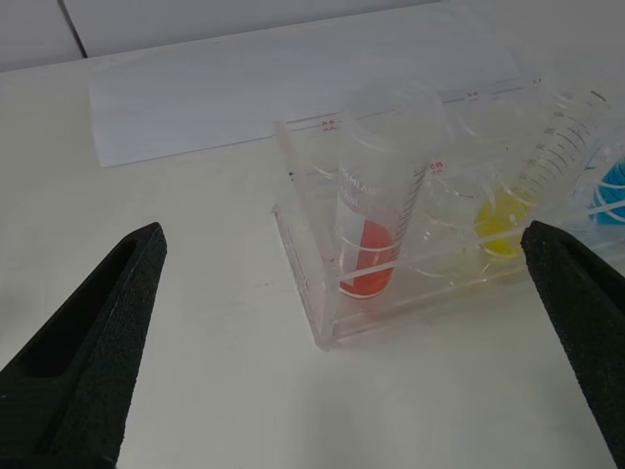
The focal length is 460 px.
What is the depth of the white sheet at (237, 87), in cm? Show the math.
Physical size ≈ 30.1 cm
Edges: (91, 115), (492, 39)
Size in the image = √((492 - 91)² + (115 - 39)²) = 408 px
Distance = focal length · physical size / size in the image = 460 · 30.1 / 408 = 33.9 cm
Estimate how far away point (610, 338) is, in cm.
8.4
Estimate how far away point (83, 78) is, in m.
0.323
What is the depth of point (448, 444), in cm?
20.6
